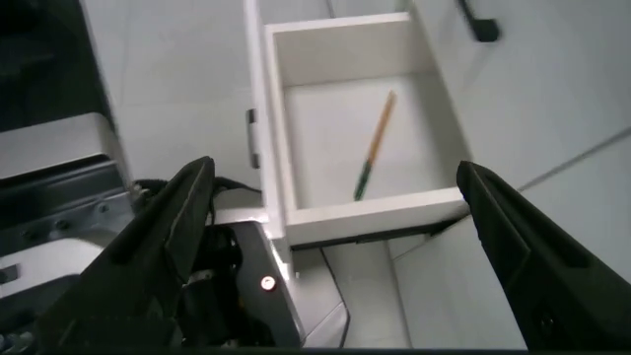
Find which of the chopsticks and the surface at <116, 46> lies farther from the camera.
surface at <116, 46>
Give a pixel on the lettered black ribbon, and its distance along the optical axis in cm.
Lettered black ribbon not found
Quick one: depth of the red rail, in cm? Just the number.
No red rail in this image
